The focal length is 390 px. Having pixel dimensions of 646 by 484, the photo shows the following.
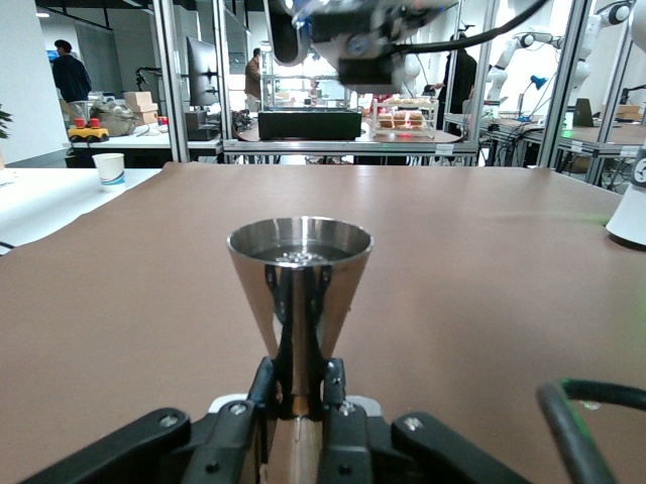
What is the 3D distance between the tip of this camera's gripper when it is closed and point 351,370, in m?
0.188

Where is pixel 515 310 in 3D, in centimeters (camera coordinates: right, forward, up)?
(21.5, 44.2, -7.2)

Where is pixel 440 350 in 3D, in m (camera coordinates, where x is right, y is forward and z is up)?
(0.109, 0.371, -0.099)

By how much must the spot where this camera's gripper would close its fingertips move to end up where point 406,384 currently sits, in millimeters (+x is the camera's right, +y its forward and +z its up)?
(78, 164, -54)

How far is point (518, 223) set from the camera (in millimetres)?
729

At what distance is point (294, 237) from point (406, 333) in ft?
0.925

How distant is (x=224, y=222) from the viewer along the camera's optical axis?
71.8 centimetres

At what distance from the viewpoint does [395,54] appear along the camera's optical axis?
30.0 cm

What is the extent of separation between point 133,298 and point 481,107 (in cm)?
178.8

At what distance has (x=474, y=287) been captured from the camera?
1.610 ft

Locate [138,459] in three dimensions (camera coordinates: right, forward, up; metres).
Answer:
(-0.047, 0.097, -0.053)

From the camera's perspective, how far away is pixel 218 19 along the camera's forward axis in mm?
1601

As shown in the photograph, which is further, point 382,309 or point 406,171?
point 406,171

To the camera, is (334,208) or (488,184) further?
(488,184)

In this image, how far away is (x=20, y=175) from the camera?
3.579 ft

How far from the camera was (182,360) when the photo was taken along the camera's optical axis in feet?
1.162

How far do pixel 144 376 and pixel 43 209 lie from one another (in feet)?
2.146

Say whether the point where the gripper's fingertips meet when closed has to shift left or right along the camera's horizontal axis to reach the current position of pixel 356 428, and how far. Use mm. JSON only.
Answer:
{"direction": "right", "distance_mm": 19}

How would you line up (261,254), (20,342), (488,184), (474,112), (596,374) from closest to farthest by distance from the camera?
(261,254), (596,374), (20,342), (488,184), (474,112)

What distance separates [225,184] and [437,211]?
53.4 cm

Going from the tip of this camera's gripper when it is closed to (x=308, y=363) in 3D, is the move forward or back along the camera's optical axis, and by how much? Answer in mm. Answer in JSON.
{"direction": "back", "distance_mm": 38}

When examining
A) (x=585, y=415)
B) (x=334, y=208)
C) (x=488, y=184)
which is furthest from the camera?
(x=488, y=184)

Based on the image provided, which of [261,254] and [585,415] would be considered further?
[585,415]

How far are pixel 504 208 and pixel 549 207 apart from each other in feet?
0.340

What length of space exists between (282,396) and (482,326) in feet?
1.070

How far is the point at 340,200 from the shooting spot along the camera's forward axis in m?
0.868

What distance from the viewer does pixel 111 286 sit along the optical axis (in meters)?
0.483
